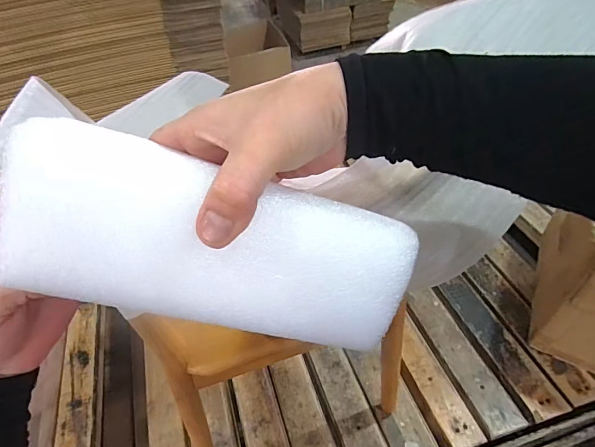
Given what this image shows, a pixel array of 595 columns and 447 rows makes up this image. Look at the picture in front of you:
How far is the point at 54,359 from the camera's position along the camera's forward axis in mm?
1004

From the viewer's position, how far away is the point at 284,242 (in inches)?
7.70

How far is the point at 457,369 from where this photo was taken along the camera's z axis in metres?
0.971

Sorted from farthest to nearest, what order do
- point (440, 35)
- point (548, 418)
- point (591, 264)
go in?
point (548, 418) → point (591, 264) → point (440, 35)

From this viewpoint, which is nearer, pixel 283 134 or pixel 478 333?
pixel 283 134

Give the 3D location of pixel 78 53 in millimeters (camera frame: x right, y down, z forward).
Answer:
(-1156, -899, 2006)

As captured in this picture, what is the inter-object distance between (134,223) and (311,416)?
848 mm

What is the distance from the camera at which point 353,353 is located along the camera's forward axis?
3.261ft

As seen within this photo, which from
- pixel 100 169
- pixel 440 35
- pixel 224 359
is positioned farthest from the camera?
pixel 224 359

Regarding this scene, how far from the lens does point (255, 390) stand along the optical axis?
935 millimetres

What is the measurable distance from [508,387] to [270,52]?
2.323 meters

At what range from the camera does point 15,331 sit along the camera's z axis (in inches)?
8.45

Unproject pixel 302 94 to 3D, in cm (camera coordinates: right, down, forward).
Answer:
(0.2, -6.2, 19.0)

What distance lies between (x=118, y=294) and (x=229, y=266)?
2.18 inches

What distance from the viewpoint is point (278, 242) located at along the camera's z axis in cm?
19.5

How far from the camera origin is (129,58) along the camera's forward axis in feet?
6.973

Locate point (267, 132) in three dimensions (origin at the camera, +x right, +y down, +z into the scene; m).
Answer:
(-0.014, -0.042, 0.181)

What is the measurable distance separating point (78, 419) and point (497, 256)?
1.197 metres

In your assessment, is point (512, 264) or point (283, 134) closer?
point (283, 134)

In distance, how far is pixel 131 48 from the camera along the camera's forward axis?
2106 mm

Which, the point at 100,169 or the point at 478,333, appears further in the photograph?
the point at 478,333

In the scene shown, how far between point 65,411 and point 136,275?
969 mm

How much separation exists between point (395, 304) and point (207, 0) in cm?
230.4
